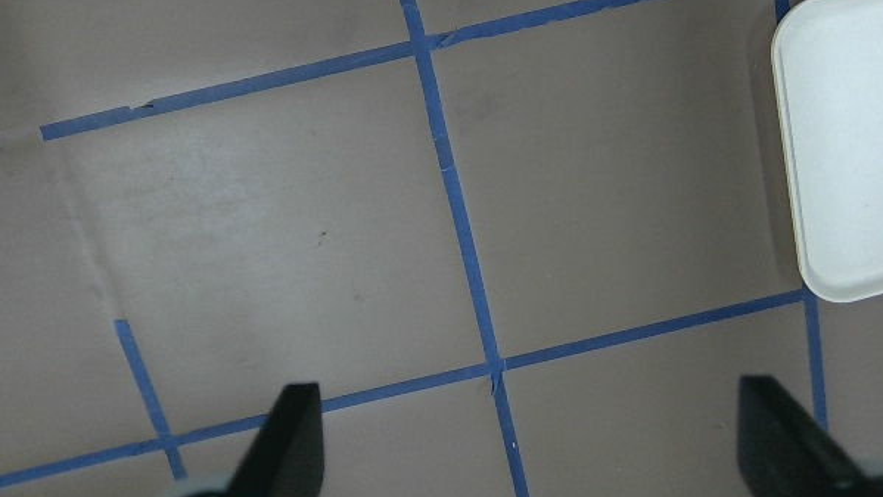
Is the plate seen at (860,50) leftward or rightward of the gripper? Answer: Right, no doubt.
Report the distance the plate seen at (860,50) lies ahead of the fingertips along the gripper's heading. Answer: Approx. 312 mm.
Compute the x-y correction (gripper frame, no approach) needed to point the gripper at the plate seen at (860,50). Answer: It's 246 mm right and 89 mm up in the gripper's frame.
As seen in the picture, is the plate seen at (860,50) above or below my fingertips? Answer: In the picture, the plate seen at (860,50) is above the fingertips.
